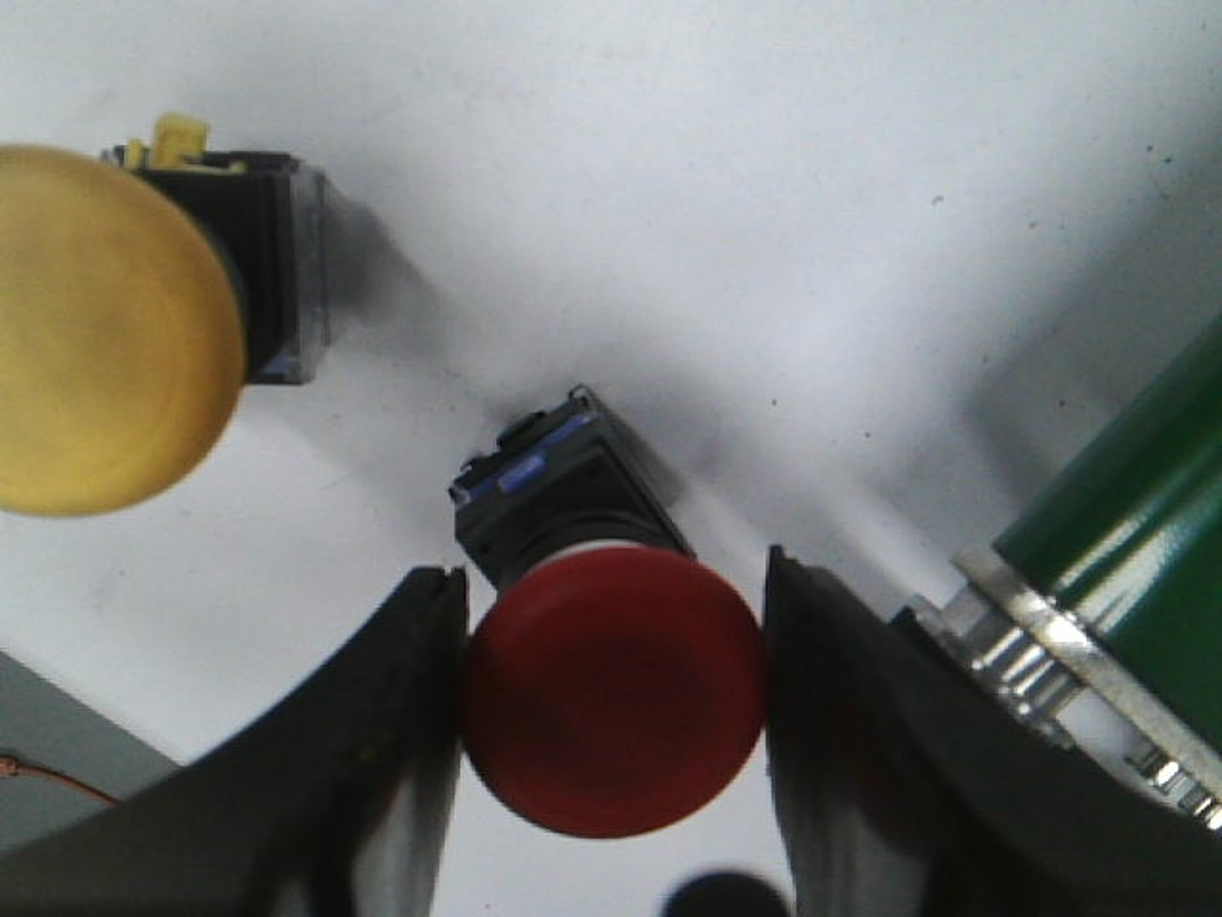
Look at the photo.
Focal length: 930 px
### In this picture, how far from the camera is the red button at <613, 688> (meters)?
Estimated at 0.112 m.

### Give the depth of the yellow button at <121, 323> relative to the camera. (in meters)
Close to 0.095 m.

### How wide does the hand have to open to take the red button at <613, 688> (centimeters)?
I'd say 3.7 cm.

